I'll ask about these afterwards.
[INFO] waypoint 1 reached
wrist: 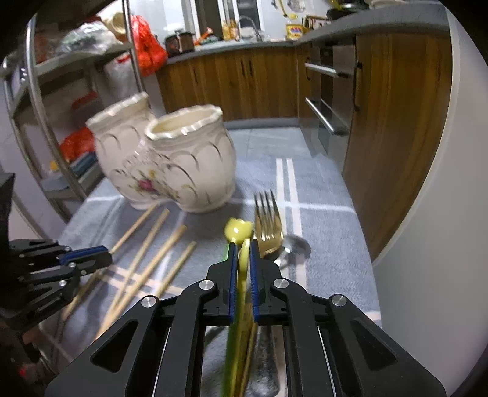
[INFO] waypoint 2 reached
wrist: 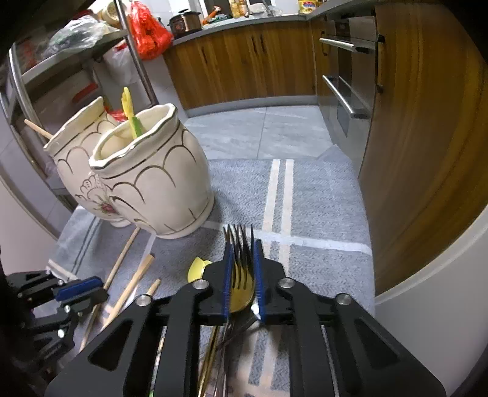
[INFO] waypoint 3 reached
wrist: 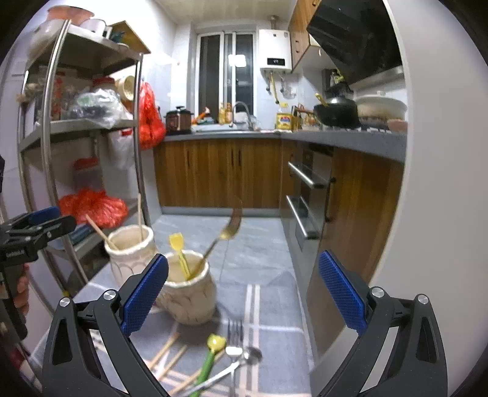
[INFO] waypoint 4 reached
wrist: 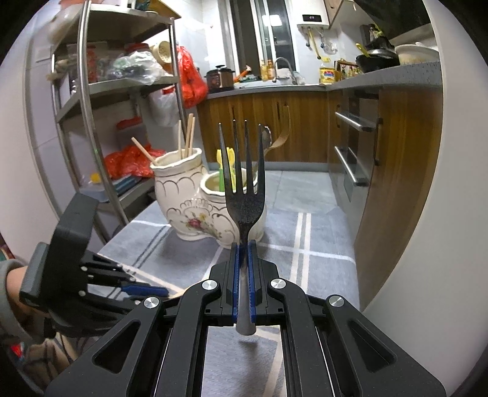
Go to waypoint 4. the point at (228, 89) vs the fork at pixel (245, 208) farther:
point at (228, 89)
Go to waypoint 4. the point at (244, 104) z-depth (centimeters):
148.4
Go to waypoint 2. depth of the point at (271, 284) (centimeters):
7.9
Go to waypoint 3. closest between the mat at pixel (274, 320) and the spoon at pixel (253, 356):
spoon
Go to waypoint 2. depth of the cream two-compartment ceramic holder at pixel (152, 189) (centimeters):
11.2
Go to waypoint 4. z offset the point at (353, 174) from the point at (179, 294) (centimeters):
45.6
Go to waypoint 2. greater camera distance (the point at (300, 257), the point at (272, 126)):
point at (272, 126)
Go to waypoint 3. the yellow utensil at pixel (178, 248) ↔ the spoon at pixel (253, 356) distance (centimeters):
19.3
